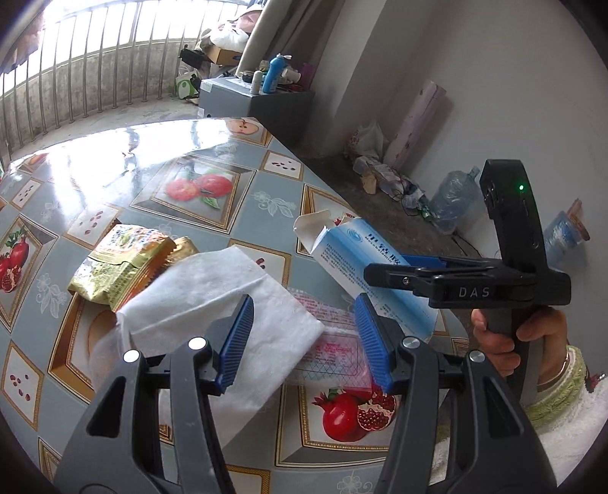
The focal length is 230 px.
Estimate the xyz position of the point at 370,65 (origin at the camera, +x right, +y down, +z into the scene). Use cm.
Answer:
(37.6, -103.3, 104.2)

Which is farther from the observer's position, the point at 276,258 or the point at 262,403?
the point at 276,258

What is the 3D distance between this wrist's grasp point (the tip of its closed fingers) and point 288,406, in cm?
9.3

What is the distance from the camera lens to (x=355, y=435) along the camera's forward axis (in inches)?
5.46

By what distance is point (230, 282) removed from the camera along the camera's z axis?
0.576ft

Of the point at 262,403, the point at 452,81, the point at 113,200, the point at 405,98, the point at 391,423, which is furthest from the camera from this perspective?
the point at 405,98

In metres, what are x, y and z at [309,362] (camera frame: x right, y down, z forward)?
(0.002, 0.095, 0.167)

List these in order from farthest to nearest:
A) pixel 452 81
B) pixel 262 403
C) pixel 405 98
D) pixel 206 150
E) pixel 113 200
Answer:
pixel 405 98
pixel 452 81
pixel 206 150
pixel 113 200
pixel 262 403

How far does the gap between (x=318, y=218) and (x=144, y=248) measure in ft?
0.562

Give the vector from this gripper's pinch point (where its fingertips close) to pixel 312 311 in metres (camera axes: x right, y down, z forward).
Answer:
(0.006, 0.028, 0.075)

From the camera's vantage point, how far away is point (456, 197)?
1211mm

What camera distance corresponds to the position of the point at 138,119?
3.965 feet

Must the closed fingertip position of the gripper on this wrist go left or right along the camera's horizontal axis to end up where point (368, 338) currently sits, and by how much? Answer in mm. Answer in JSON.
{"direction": "right", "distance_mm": 27}

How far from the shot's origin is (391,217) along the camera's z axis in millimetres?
1245

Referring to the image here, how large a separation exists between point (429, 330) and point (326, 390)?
0.318 feet

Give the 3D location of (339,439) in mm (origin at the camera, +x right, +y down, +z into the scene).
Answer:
(26, 156, 134)

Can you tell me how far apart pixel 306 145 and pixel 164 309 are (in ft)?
4.963

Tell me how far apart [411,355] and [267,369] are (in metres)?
0.112

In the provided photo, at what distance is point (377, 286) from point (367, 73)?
1.421 metres

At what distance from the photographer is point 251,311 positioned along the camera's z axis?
111mm

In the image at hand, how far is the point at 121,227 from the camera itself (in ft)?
0.568

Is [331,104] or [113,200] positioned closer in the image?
[113,200]

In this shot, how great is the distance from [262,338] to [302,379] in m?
0.046

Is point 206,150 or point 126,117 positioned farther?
point 126,117

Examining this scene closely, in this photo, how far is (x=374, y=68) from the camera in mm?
1082

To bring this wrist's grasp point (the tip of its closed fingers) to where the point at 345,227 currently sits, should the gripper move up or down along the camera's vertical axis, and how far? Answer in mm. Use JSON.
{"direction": "up", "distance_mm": 49}

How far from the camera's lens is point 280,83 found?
0.991 m
